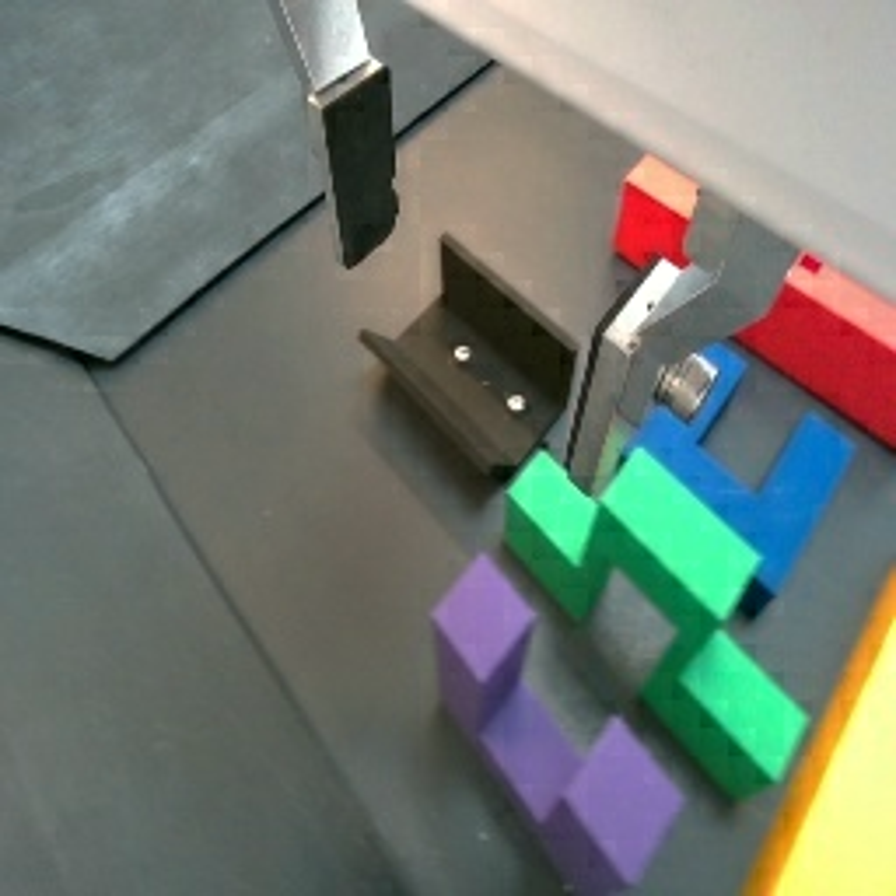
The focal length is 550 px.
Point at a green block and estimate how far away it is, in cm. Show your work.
Position in the image: (743, 729)
Edges: (689, 752), (766, 675)
Apparent size = √((766 - 689)² + (752 - 675)²) = 109 px
True size ≈ 5.1 cm
Distance = focal length · true size / apparent size = 550 · 5.1 / 109 = 25.7 cm
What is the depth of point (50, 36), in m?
0.398
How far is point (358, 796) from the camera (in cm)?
28.7
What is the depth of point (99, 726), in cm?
23.7
